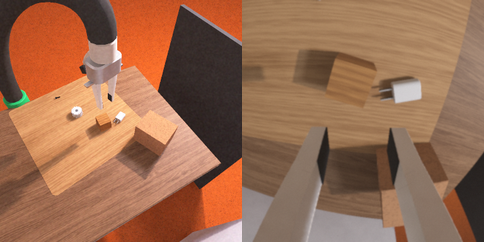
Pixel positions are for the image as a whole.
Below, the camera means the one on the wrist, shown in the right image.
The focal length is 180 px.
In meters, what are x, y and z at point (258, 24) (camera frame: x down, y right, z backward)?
(-0.126, -0.137, -0.181)

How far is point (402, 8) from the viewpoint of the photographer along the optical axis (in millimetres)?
180

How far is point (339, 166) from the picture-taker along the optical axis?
305 millimetres

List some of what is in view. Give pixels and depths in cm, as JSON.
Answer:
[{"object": "plug", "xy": [404, 91], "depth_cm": 21.8}, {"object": "cube", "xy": [351, 80], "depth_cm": 18.1}]

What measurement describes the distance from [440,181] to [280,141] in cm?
25.4

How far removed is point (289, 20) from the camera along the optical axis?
18.3 cm

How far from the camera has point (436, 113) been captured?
0.831 feet

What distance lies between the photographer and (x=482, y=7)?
17.1 cm

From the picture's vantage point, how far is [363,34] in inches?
7.73

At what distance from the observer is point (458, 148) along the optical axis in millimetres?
293

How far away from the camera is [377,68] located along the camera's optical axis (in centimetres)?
21.9

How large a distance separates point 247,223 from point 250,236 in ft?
0.150

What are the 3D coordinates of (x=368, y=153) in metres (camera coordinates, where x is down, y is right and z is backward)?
(0.054, 0.009, -0.291)
